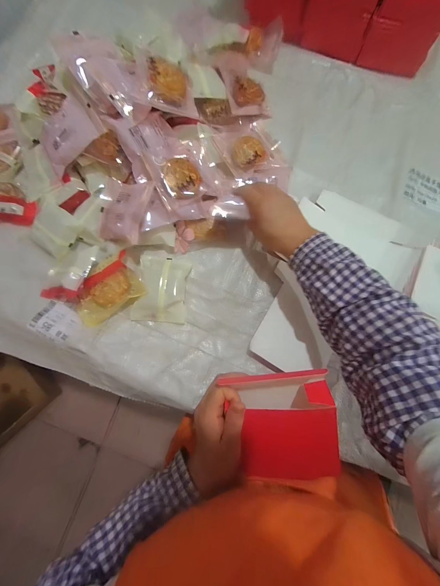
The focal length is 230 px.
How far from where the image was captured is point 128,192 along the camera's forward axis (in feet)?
1.293

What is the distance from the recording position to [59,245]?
1.382 ft

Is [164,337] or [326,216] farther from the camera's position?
[326,216]

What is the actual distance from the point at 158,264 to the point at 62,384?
945 millimetres

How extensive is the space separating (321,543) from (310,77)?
748 mm

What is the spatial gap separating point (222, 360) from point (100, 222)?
333 mm

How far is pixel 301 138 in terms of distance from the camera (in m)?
0.485

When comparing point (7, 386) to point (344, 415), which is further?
point (7, 386)

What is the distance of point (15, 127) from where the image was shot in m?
0.464

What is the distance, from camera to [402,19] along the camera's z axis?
1.400 feet

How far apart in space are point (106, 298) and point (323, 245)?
0.348 meters

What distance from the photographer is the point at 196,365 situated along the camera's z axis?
388mm

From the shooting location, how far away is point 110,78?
14.21 inches

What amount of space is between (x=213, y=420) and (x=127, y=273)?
0.898ft

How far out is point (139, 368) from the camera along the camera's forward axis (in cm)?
39.1

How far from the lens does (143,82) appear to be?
0.364 meters

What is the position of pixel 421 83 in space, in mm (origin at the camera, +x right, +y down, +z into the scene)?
(429, -445, 486)

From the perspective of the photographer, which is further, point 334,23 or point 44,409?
point 44,409

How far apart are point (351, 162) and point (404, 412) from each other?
463 mm

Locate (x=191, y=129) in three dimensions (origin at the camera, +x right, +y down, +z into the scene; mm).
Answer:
(-53, -303, 425)

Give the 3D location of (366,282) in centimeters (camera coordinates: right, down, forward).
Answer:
(18.1, -1.3, 28.3)

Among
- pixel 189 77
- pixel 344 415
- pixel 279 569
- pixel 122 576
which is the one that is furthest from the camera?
pixel 189 77

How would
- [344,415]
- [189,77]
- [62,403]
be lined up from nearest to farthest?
[344,415] < [189,77] < [62,403]
